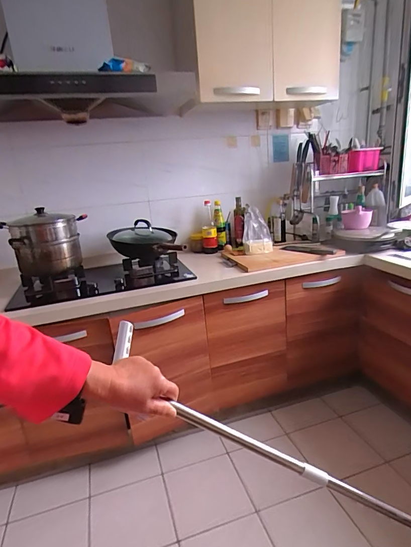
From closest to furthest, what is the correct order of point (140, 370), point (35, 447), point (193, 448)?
point (140, 370) < point (35, 447) < point (193, 448)

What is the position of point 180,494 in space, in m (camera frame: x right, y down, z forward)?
(-0.096, 0.850, 1.328)

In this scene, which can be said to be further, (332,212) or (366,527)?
(332,212)

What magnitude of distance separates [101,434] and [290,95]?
1.658 metres

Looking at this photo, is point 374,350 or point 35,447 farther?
point 374,350

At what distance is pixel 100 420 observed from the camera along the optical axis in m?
1.389

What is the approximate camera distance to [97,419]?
4.533 ft

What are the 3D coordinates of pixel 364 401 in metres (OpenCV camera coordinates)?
(0.806, 0.650, 1.754)

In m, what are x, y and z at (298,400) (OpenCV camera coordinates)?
(0.475, 0.646, 1.759)

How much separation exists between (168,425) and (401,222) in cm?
156.5

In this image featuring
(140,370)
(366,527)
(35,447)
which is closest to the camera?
(140,370)

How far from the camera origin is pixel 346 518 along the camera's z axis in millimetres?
1155

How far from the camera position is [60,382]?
1.366ft

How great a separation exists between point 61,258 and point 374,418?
5.312 ft

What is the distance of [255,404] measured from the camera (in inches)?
67.48

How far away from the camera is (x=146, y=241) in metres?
1.525

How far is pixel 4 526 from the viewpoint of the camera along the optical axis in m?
1.237

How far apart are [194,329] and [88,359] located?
103.4 centimetres

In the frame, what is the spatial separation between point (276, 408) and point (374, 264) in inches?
33.97

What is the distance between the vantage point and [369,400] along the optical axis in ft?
5.729

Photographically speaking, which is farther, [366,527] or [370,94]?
[370,94]

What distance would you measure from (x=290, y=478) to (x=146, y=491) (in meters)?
0.557

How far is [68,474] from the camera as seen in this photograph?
1.443 m
